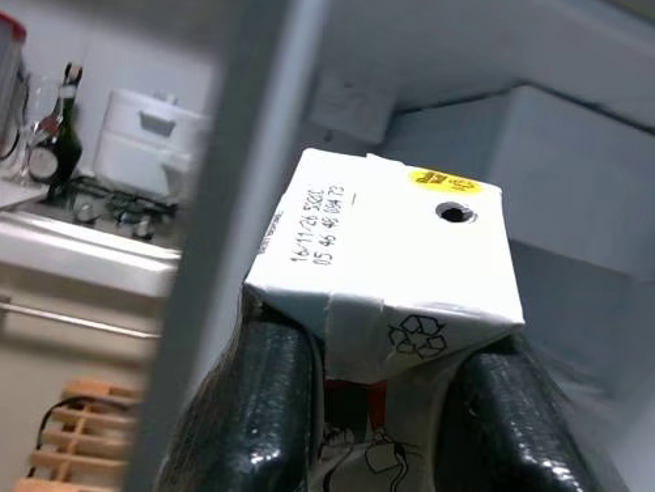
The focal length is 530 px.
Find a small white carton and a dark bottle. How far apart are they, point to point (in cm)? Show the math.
Small white carton: pixel (385, 255), depth ~ 7.6 cm
Dark bottle: pixel (54, 156), depth ~ 98.6 cm
Gap across the image ~ 54.4 cm
Depth gap = 98.6 - 7.6 = 91.0 cm
Distance = sqrt(gap across the image**2 + depth gap**2) = sqrt(54.4**2 + 91.0**2) = 106.0 cm
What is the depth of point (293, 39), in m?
0.225
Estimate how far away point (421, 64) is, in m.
0.405
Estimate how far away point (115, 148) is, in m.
0.914
